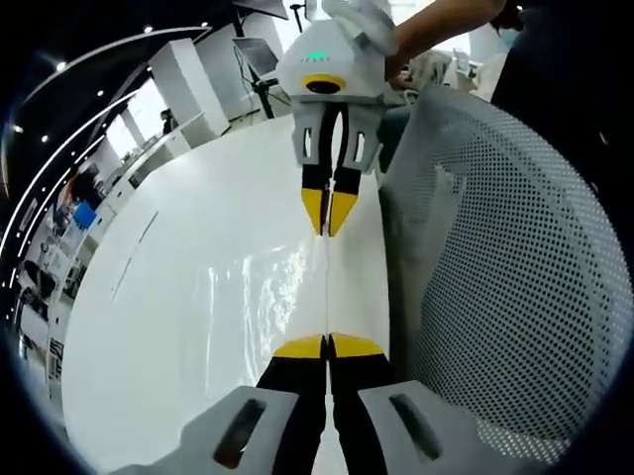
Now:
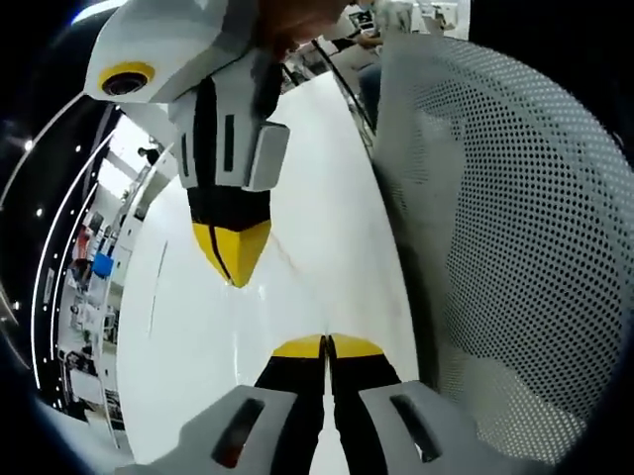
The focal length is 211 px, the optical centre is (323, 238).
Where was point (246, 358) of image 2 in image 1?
[213, 339]
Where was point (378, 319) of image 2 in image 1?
[360, 322]
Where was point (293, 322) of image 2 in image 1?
[273, 311]
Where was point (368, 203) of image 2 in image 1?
[368, 219]
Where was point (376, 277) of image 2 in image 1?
[364, 284]
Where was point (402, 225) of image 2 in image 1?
[396, 244]
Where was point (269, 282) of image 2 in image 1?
[257, 270]
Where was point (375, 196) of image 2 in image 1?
[376, 215]
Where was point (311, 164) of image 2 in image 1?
hidden
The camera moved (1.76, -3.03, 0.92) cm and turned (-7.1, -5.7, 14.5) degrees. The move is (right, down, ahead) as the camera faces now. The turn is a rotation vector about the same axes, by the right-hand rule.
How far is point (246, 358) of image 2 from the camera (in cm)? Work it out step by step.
In image 1: (213, 339)
Lens distortion: too large to triangulate
Estimated depth ≈ 21.5 cm
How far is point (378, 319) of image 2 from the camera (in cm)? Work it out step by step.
In image 1: (360, 322)
Lens distortion: small
Corrected for the turn = (360, 322) rotated by (7.1, 5.7, -14.5) degrees = (397, 281)
Disparity in y = 281 − 319 = -38 px
Pixels from centre = 281 − 238 = 43 px
Depth = (focal length × move down − pixels from centre × move ahead) ÷ disparity = (211 × (-3.03) − 43 × 0.92) ÷ (-38) = (-639.33 − 39.56) ÷ (-38) = -678.89 ÷ (-38) = 17.9 cm
